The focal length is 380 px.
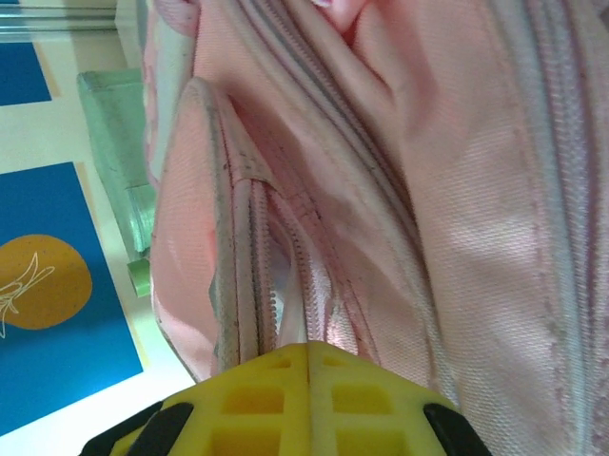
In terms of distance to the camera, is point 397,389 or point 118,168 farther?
point 118,168

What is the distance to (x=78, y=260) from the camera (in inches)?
26.03

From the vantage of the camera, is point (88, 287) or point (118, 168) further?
point (88, 287)

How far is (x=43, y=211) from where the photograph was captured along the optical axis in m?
0.64

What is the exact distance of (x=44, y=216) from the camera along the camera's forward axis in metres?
0.64

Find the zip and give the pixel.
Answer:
(261, 256)

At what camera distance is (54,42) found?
64.2cm

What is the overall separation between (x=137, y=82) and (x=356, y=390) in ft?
1.84

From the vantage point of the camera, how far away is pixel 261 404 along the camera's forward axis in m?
0.07

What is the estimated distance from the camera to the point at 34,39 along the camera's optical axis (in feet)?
2.06

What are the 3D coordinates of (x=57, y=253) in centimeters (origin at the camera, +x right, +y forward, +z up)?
(-42.7, 64.5, -4.4)

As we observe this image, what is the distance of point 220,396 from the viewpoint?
0.07 meters

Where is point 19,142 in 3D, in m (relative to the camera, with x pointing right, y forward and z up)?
(-0.474, 0.619, 0.144)

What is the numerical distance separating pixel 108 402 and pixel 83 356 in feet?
0.32

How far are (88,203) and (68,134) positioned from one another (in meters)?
0.13

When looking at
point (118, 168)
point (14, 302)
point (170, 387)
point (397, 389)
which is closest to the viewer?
point (397, 389)

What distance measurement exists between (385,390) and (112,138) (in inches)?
20.08

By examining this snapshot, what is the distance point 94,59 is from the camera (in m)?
0.67
